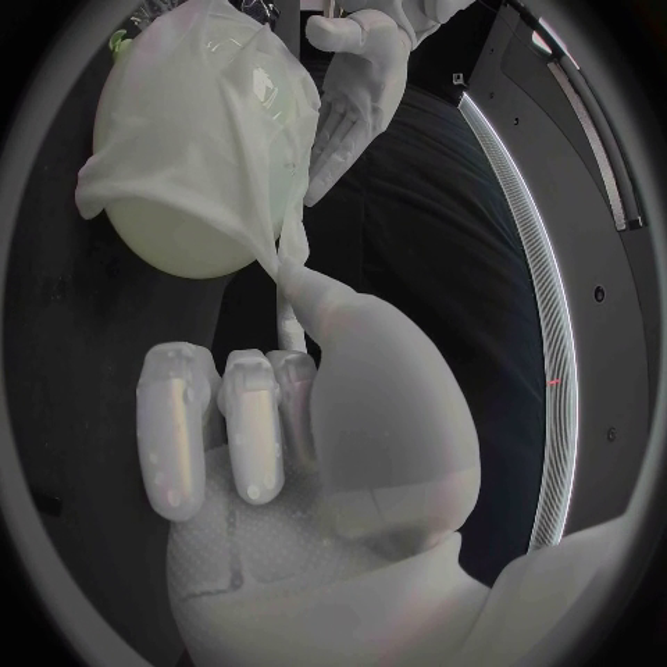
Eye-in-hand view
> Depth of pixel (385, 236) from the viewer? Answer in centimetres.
72.3
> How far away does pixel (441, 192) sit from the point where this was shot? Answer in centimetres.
85.5
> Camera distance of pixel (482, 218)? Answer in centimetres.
84.0
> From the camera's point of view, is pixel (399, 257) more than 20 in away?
Yep.
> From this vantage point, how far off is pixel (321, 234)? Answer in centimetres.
68.7
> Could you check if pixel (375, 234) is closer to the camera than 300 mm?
Nope.
